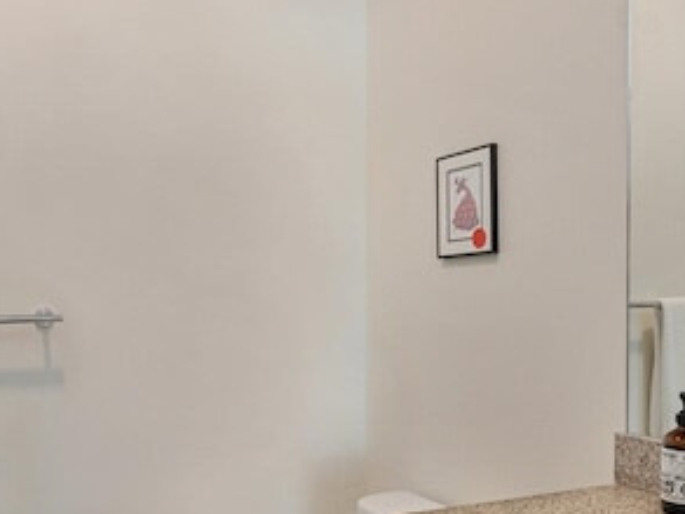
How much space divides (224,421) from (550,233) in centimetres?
102

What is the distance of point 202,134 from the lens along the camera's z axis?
6.83ft

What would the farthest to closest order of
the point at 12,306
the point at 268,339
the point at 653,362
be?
the point at 268,339
the point at 12,306
the point at 653,362

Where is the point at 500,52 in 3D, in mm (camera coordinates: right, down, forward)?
(365, -480, 1866)

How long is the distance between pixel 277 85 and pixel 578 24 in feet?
2.83

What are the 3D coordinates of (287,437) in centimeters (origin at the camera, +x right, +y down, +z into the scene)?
(-17, 54, 218)

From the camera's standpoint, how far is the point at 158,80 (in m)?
2.02

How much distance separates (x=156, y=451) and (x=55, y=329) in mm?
438

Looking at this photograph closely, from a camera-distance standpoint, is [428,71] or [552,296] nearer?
[552,296]

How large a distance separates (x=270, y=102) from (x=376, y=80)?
34 cm

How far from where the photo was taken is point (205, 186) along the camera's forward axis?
208 cm

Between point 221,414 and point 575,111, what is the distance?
1.20 meters

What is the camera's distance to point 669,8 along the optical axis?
4.99 feet

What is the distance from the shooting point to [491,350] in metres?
1.85

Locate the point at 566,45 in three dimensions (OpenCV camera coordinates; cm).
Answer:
(47, -45, 171)

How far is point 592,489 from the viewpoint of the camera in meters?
1.50

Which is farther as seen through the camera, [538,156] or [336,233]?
[336,233]

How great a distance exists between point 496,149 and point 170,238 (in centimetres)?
88

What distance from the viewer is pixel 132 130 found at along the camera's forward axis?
1977mm

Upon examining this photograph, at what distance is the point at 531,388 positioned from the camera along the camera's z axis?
1738mm

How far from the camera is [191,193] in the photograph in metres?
2.06

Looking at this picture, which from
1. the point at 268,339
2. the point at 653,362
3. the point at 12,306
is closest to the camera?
the point at 653,362

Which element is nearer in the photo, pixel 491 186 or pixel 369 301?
pixel 491 186
